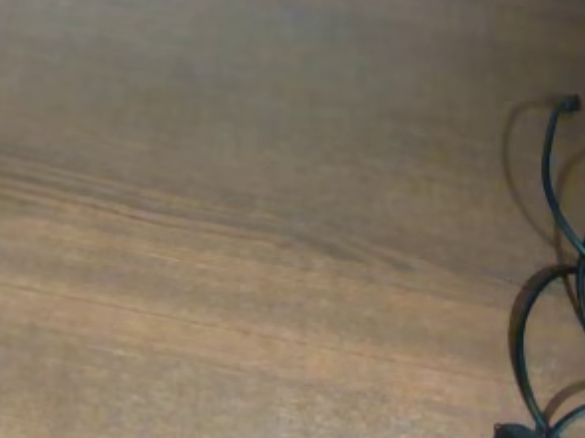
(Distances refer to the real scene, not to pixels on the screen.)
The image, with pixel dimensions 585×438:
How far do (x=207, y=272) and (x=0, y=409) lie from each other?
0.17 meters

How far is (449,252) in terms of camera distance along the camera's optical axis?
1.764ft

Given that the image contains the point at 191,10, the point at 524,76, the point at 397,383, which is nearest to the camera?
the point at 397,383

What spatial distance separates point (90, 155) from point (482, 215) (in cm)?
32.3

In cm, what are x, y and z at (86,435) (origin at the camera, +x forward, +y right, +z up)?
(39.2, -13.1, -13.8)

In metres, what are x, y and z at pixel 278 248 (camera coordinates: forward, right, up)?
(0.498, -0.012, -0.023)

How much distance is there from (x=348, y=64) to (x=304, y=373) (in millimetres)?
299

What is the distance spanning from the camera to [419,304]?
1.661ft

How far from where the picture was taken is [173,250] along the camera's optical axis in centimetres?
47.2

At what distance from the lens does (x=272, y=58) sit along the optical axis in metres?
0.59

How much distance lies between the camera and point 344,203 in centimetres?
53.4

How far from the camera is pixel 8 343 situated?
404mm

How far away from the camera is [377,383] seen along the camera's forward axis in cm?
46.6

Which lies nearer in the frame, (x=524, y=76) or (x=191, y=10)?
(x=191, y=10)

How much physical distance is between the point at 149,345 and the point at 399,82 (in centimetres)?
34.1

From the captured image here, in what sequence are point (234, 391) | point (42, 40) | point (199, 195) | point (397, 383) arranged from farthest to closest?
point (42, 40)
point (199, 195)
point (397, 383)
point (234, 391)

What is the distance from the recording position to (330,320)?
1.575 feet

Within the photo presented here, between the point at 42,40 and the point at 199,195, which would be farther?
the point at 42,40

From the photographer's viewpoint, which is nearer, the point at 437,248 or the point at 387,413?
the point at 387,413

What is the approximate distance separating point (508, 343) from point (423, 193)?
0.442 feet

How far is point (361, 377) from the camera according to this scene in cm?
46.5

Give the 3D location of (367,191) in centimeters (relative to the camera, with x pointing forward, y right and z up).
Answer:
(54.7, 5.8, 2.2)
